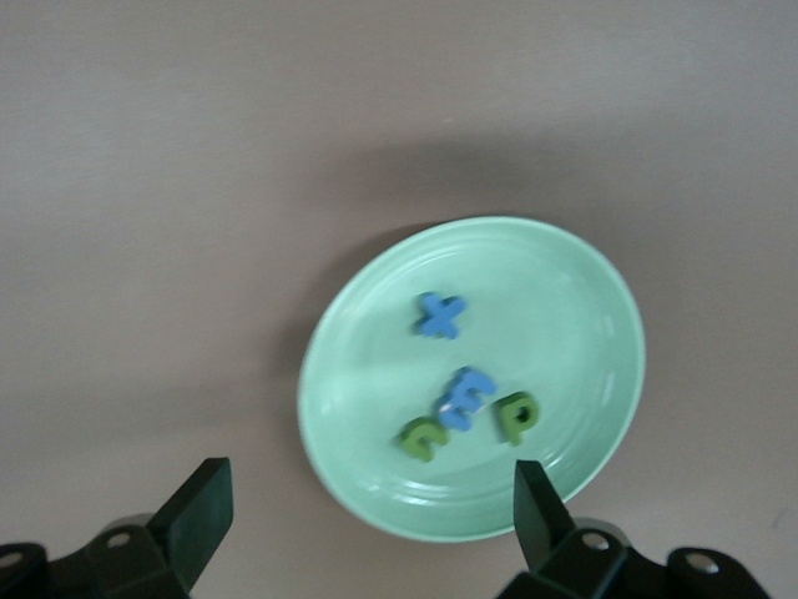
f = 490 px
- State whether the small green letter at (519, 412) appears left or right of the gripper.
Options: left | right
- right
- On which side, left or right, of the fingers is the green plate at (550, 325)?
Options: left | right
- right
- How far does the arm still need to advance before the fingertips are even with the green plate?
Options: 43 mm | 230 mm | 132 mm | 76 mm
- 132 mm
- State the up/down offset of the green plate from the gripper's pointing line in the gripper's own frame.
Options: 39 mm down | 39 mm up
- 39 mm up
